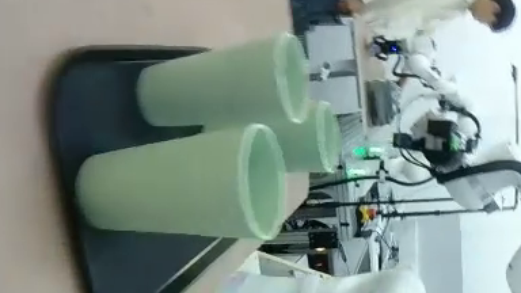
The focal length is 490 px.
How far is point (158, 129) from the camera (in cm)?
47.7
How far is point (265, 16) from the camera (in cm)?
86.1
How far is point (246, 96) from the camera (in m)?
0.414
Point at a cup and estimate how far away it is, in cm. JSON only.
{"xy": [215, 183], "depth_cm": 32.0}
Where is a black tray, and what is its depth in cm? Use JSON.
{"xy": [133, 271], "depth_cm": 44.0}
